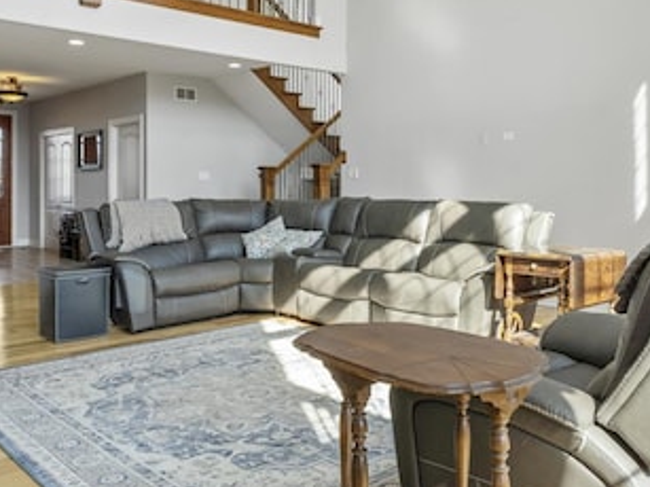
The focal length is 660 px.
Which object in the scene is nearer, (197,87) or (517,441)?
(517,441)

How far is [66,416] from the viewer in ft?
10.9

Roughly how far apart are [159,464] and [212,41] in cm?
486

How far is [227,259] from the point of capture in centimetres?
598

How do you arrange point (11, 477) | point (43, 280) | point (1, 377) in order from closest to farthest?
point (11, 477)
point (1, 377)
point (43, 280)

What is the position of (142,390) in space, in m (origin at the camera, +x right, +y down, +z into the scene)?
(-0.98, 0.79, 3.70)

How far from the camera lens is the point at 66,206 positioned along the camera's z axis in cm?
1085

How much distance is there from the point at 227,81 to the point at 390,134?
2.73 m

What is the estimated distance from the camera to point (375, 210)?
5905 millimetres

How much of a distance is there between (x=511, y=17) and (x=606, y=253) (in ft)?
9.14

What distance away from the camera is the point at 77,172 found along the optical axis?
1041 cm

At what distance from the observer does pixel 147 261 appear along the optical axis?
537 cm

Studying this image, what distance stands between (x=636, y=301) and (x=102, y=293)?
4170 millimetres

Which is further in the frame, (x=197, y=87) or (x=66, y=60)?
(x=197, y=87)

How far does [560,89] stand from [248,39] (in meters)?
3.20

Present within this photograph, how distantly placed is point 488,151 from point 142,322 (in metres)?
3.54

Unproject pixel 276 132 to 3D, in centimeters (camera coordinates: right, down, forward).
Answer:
(-66, -157, 929)

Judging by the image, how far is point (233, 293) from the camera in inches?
227

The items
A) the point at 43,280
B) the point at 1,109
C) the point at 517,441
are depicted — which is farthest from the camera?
the point at 1,109

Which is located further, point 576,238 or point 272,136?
point 272,136

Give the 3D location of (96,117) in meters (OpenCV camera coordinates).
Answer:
(-3.28, -1.83, 9.76)

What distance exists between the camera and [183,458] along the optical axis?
279 cm

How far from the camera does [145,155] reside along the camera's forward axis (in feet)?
28.4
